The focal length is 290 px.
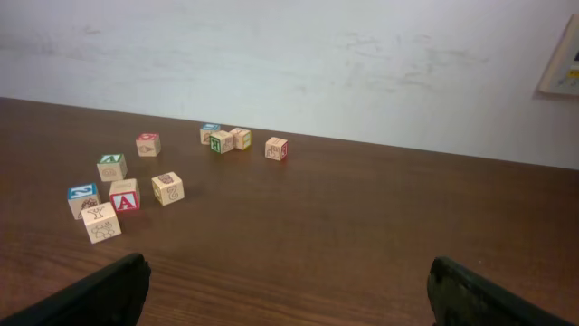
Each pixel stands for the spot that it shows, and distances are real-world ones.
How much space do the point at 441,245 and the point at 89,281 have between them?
1.250 feet

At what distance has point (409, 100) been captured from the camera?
1.857ft

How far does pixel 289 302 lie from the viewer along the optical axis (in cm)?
27.8

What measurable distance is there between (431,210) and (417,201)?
25 millimetres

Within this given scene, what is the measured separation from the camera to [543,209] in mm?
444

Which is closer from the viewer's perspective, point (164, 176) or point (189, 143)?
point (164, 176)

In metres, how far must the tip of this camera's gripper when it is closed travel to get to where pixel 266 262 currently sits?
0.236

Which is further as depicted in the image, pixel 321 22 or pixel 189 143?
pixel 189 143

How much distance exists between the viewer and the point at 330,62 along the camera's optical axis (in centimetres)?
55.9

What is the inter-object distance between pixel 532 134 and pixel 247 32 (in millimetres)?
580

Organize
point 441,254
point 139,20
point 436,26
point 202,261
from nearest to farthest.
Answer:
point 202,261 → point 441,254 → point 436,26 → point 139,20

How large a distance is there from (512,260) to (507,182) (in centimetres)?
22.0

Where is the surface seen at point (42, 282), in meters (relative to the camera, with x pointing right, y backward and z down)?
(-0.233, -0.278, 0.115)

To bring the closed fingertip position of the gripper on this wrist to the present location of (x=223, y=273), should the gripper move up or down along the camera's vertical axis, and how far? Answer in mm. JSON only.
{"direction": "down", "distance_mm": 80}

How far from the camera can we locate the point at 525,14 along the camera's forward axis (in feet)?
1.545

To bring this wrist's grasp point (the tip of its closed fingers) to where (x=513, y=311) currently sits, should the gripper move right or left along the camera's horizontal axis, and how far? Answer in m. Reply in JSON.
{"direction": "right", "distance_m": 0.048}

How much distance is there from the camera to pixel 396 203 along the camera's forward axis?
0.433 meters

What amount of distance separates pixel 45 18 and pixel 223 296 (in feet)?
2.349

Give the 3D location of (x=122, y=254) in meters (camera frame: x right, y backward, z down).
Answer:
(-0.176, -0.313, 0.100)

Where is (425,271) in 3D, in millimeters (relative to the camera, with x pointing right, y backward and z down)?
(153, -322, 120)

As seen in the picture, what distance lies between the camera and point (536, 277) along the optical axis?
0.325 meters

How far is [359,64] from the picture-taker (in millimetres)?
552

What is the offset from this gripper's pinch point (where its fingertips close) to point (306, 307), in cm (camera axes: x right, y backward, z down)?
(1.8, -17.9, 10.1)

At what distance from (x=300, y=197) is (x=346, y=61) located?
28.7 centimetres

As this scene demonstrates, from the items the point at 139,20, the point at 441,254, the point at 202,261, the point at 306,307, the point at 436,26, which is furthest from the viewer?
the point at 139,20

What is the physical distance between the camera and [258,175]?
1.568 ft

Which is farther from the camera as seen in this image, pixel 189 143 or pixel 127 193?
pixel 189 143
